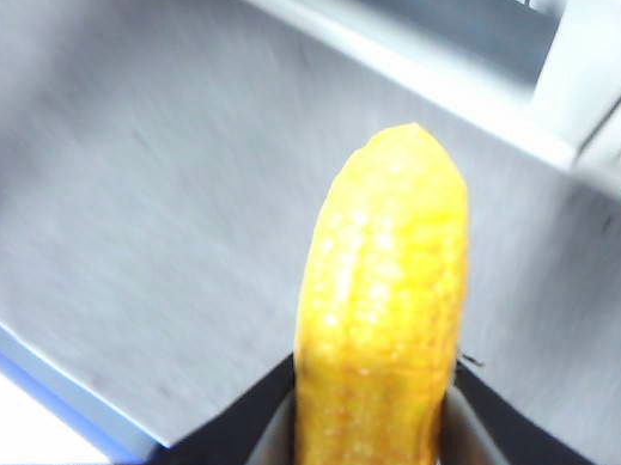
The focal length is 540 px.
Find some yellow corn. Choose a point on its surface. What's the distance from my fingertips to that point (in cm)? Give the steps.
Where the fingertips would meet: pixel (370, 365), depth ≈ 13.4 cm
Yellow corn: pixel (383, 281), depth ≈ 9.6 cm
Forward = object depth - fingertip depth = 9.6 - 13.4 = -3.8 cm
Right of the fingertips ≈ 0.2 cm
Down from the fingertips ≈ -2.2 cm
Total distance = sqrt(forward^2 + right^2 + down^2) = sqrt((-3.8)^2 + 0.2^2 + (-2.2)^2) = 4.4 cm
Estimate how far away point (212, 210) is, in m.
0.35
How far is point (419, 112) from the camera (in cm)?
34.0
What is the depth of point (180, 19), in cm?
36.5
